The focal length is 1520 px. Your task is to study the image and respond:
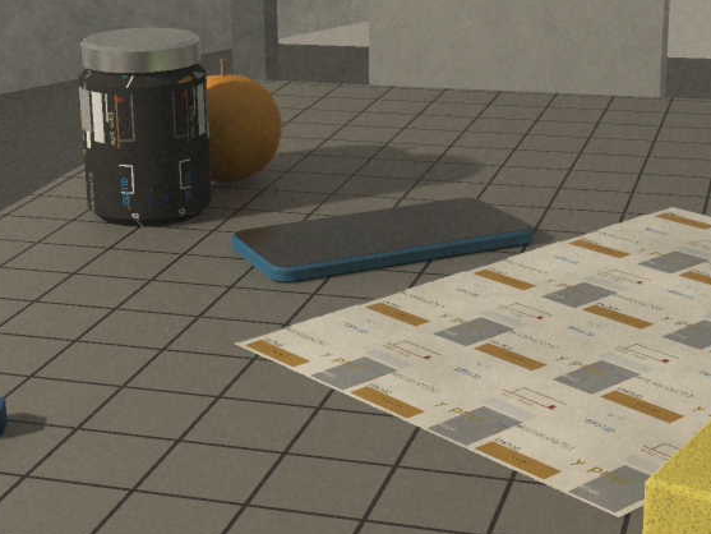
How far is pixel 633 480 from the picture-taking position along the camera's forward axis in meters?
0.523

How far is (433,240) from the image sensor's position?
75.5 centimetres

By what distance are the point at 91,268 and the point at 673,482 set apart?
38.0cm

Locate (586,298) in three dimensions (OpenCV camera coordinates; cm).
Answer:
(10.5, 1.4, 69.7)

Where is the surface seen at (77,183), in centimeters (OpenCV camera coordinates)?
(-16.5, -5.0, 89.9)

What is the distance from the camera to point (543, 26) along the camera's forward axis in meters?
2.850

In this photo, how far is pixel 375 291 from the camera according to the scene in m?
0.709

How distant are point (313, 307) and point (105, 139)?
176mm

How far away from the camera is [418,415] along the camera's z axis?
576mm

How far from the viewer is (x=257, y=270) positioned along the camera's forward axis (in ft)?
2.434

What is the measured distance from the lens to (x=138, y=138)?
0.791 metres

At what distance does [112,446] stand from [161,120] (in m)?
0.276

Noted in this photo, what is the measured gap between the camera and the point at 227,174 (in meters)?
0.880

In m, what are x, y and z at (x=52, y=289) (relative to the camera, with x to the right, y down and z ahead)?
(-0.144, 0.011, 0.719)

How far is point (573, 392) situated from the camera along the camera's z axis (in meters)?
0.595

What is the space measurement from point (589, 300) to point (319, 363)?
14.0 cm
